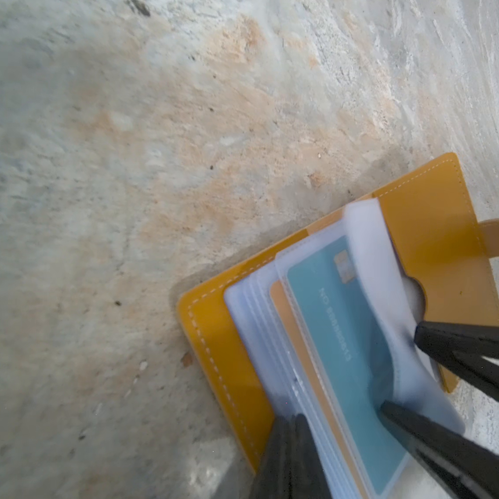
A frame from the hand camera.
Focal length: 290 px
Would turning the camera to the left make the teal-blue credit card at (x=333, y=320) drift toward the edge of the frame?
yes
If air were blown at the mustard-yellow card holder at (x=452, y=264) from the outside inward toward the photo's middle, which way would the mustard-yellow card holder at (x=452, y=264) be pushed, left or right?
left
